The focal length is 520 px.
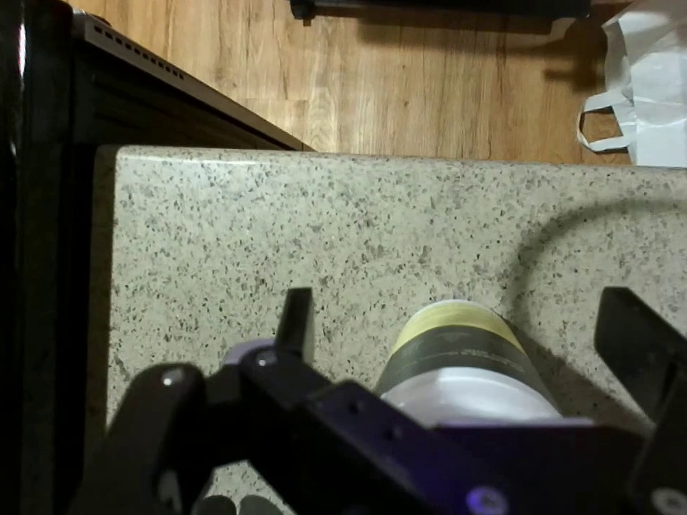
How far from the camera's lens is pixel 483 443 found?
0.091m

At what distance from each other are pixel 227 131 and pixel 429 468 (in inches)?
24.60

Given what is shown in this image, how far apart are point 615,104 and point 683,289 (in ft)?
2.824

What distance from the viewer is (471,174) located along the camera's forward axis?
356mm

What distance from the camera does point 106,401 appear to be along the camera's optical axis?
41.5 cm

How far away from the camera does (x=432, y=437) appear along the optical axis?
0.083m

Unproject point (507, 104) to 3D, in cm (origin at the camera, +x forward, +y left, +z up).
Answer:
(115.6, -36.5, 34.0)

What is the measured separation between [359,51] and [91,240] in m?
0.956

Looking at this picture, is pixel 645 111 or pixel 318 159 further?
pixel 645 111

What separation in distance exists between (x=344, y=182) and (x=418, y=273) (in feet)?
0.274

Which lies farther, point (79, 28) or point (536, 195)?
point (79, 28)

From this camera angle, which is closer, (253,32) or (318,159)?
(318,159)

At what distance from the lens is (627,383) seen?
0.466ft

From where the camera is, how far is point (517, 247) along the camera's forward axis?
13.88 inches

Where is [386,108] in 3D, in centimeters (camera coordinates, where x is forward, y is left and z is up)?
(120.7, -10.0, 34.4)

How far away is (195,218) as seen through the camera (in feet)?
1.295

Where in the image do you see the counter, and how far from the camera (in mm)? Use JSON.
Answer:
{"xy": [243, 236], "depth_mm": 388}

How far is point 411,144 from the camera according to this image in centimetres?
120.0
